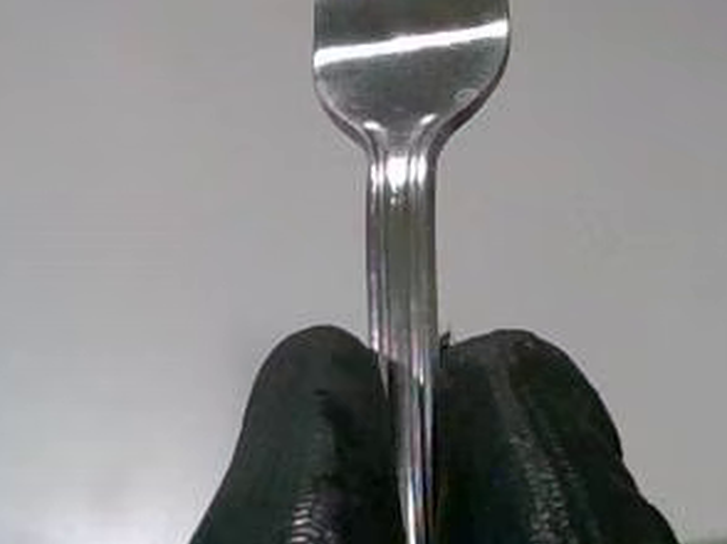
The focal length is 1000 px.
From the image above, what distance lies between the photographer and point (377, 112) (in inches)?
4.51

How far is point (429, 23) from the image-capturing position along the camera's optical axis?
0.397ft

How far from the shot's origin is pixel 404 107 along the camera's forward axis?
0.115 meters

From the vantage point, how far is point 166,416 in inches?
11.47

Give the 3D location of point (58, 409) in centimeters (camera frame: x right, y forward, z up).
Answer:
(-9.1, 29.5, -4.1)

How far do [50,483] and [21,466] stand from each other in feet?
0.040

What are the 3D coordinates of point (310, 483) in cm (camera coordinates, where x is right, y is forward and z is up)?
(-0.4, 6.8, -1.5)

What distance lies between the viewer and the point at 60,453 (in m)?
0.279

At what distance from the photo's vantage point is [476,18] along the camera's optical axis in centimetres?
12.2

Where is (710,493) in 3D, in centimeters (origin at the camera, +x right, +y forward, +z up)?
(9.3, 27.0, -6.0)

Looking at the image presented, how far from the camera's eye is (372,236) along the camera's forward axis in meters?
0.109

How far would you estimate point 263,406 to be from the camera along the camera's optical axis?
3.21 inches

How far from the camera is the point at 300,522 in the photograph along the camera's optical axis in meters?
0.065
